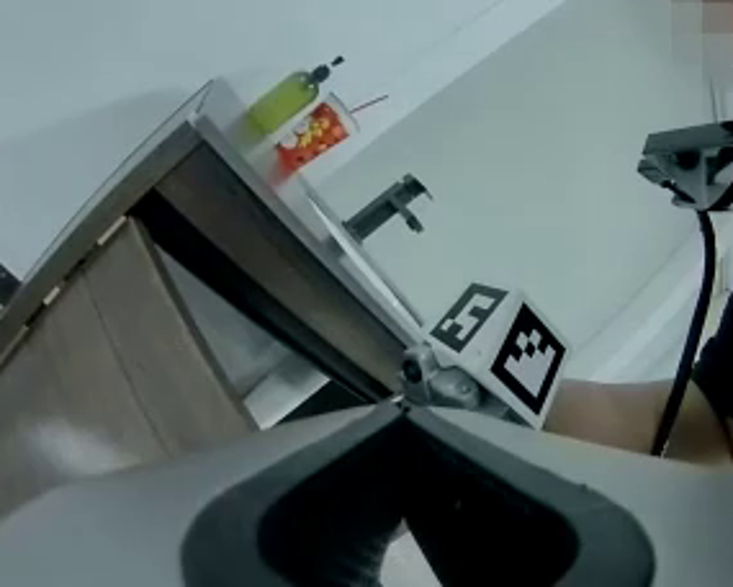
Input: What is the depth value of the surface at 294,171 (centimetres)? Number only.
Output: 66.5
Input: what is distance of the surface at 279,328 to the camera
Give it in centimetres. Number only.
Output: 37.6
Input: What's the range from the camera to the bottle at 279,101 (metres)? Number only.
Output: 0.601
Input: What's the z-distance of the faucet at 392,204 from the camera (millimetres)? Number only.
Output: 766
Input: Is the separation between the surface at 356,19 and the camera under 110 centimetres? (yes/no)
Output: yes
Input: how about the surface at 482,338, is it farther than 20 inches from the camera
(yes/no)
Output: no
